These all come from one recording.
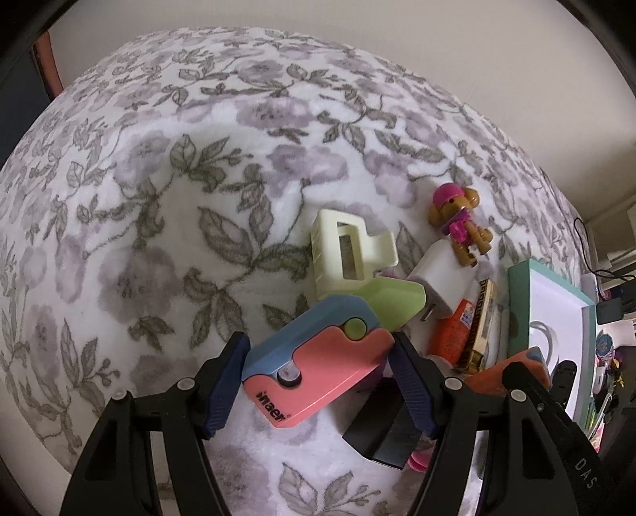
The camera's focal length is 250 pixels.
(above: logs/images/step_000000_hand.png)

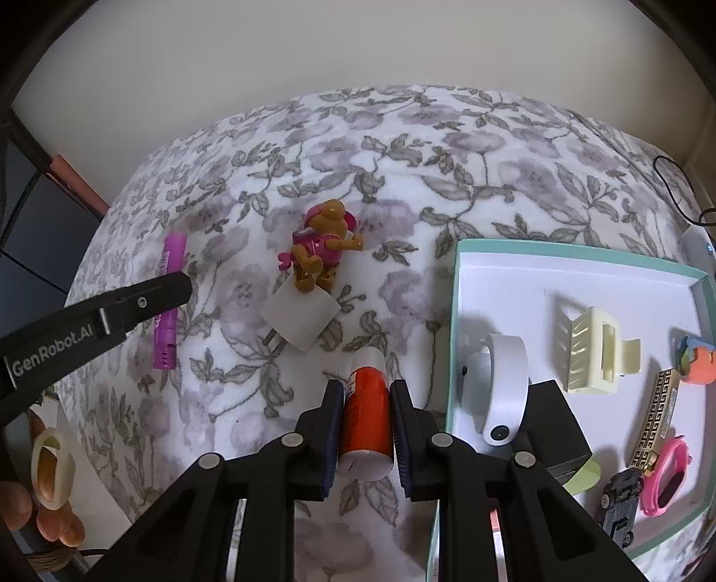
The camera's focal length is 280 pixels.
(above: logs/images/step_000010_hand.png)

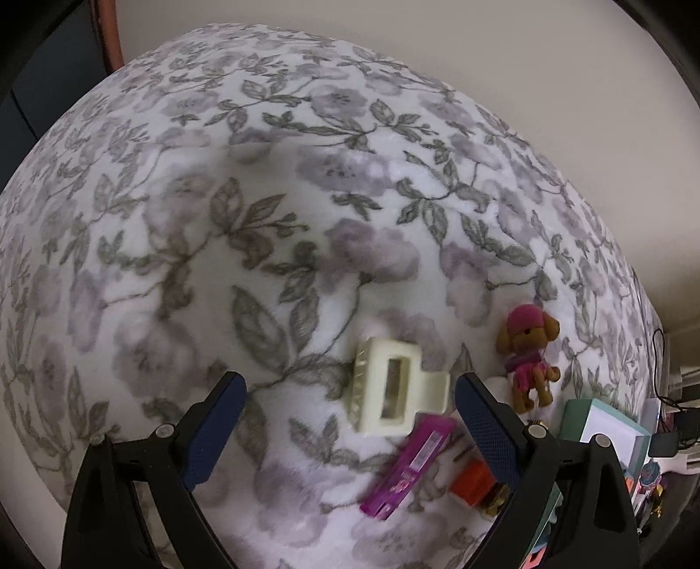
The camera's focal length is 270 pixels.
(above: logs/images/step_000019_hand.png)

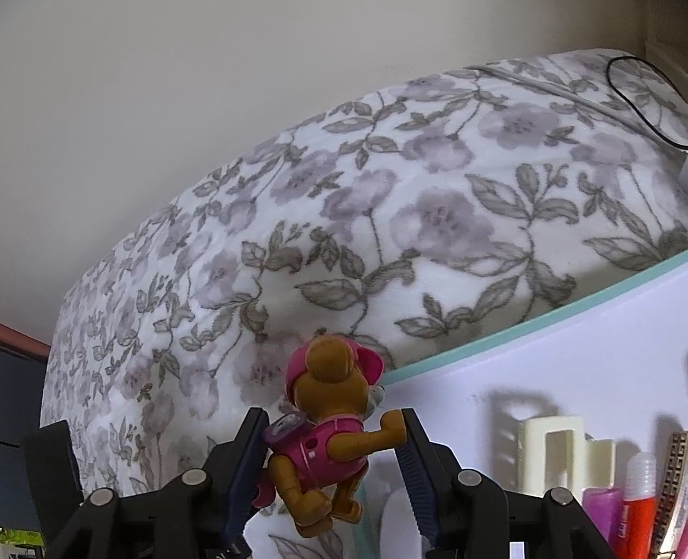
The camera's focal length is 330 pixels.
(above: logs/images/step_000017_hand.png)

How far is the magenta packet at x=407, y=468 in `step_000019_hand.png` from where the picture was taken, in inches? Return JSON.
{"answer_in": 5.4}
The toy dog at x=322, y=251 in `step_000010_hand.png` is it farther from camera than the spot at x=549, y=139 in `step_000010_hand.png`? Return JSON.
{"answer": false}
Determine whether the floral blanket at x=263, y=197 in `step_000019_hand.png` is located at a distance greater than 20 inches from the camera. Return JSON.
{"answer": false}
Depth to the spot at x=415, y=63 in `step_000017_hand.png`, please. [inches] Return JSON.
{"answer_in": 12.6}
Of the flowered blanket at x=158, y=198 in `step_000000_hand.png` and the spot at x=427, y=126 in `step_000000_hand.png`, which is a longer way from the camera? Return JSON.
{"answer": "spot at x=427, y=126 in `step_000000_hand.png`"}
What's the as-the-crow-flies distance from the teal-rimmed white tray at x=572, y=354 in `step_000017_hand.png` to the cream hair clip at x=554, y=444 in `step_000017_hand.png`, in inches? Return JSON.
{"answer_in": 2.2}
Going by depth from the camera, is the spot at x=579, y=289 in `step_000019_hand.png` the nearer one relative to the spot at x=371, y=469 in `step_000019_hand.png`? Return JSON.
{"answer": false}
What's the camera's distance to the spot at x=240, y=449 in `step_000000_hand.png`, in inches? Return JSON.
{"answer_in": 4.8}
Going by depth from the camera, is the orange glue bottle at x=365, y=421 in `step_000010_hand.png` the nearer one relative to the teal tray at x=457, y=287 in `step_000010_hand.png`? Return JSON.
{"answer": true}
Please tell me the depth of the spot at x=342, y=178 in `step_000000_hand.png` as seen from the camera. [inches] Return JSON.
{"answer_in": 7.5}
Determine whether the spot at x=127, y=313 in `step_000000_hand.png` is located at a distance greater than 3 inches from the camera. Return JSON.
{"answer": true}
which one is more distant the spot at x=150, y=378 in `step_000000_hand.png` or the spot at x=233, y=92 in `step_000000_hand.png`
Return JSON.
{"answer": "spot at x=233, y=92 in `step_000000_hand.png`"}
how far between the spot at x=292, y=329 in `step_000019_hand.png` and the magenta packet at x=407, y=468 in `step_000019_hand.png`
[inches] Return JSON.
{"answer_in": 4.4}
